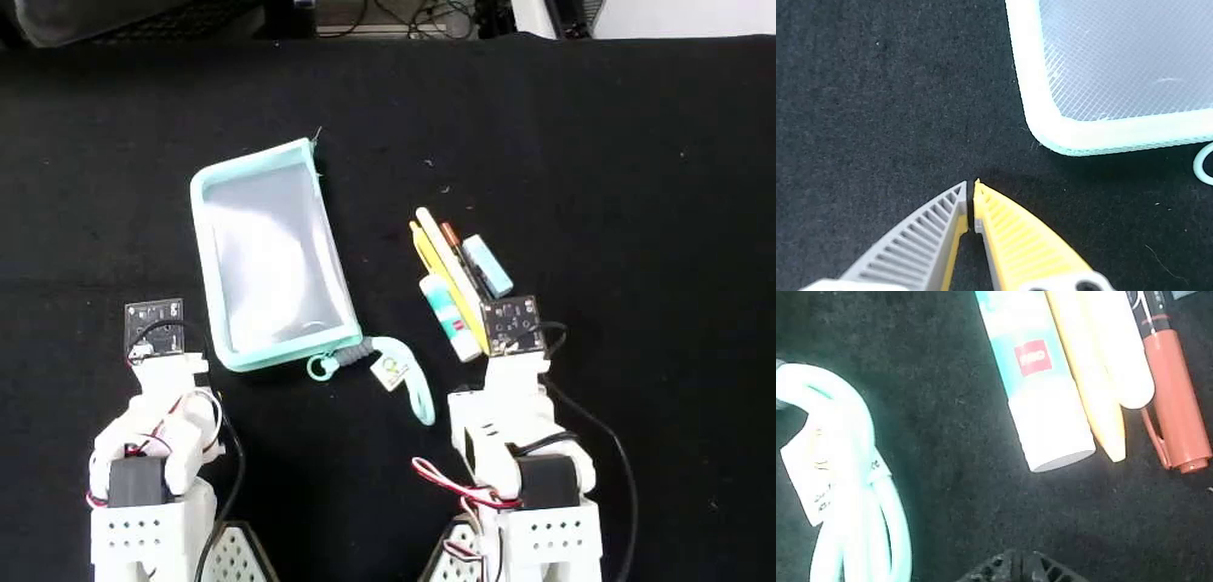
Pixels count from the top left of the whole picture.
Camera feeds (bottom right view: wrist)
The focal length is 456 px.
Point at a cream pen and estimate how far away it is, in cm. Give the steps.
Position in the image: (1115, 339)
Edges: (1098, 342), (1138, 329)
Span in pixels = sqrt((1138 - 1098)^2 + (342 - 329)^2) = 42 px
Physical span ≈ 1.2 cm
Depth = focal length * physical span / span in pixels = 456 * 1.2 / 42 = 13.0 cm
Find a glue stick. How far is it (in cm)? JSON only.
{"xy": [1031, 370], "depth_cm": 13.0}
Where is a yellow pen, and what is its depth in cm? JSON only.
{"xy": [1085, 381], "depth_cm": 13.7}
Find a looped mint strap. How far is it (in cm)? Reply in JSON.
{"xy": [849, 541], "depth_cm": 13.6}
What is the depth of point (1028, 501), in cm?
14.6
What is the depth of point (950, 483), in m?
0.147
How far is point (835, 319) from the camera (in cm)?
15.1
